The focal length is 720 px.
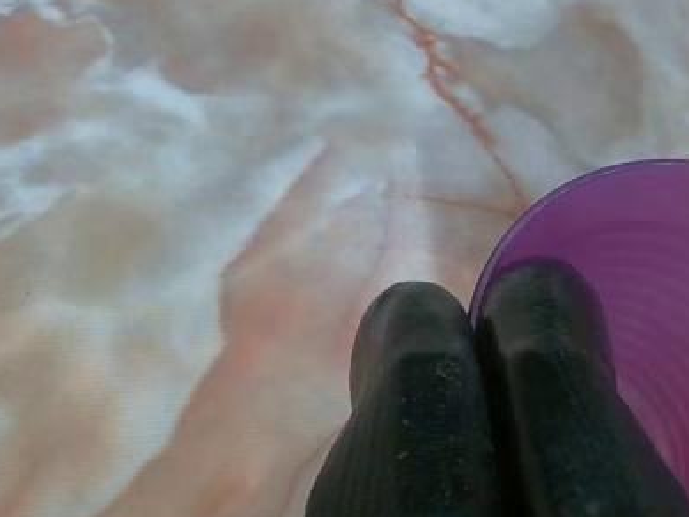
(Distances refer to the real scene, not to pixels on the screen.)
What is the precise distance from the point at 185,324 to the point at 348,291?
0.143ft

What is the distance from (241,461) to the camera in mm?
175

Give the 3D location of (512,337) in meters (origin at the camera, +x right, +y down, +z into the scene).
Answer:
(0.019, 0.009, 0.081)

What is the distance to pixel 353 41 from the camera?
9.53 inches

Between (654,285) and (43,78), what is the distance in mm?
190

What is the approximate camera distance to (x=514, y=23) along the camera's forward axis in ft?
0.82

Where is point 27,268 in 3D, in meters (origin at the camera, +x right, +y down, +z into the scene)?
(-0.083, 0.003, 0.199)

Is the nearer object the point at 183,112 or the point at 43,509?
the point at 43,509

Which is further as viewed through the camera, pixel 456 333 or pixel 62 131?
pixel 62 131

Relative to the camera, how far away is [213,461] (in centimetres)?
17.5

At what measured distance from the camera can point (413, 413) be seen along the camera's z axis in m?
0.07

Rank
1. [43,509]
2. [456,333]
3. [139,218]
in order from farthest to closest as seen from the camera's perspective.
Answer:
[139,218] > [43,509] > [456,333]

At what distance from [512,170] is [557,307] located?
13.8 centimetres

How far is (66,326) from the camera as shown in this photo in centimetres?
19.1

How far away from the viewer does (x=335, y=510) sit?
6.0 centimetres

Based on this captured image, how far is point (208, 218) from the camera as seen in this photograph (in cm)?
20.8

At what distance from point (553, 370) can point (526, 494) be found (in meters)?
0.01

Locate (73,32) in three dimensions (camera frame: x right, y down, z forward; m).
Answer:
(-0.086, -0.072, 0.240)

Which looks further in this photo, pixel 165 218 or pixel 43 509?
pixel 165 218

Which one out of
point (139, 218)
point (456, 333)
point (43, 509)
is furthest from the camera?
point (139, 218)

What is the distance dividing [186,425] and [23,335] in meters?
0.05

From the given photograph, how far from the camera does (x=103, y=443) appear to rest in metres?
0.18

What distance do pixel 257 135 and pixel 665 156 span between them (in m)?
0.13
